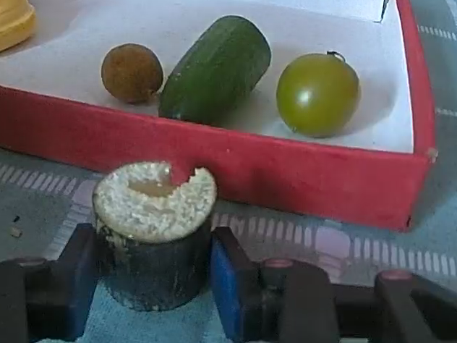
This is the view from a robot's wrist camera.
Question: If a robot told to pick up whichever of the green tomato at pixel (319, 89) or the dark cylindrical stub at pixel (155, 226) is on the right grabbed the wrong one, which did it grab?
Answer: The dark cylindrical stub.

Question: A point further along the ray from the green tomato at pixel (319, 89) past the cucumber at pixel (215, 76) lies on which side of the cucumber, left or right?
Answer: Left.

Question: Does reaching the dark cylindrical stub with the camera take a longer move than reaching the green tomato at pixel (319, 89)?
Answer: No.

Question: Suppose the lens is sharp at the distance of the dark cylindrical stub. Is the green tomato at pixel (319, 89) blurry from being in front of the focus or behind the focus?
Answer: Behind the focus.

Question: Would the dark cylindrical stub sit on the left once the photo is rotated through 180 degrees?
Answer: No.

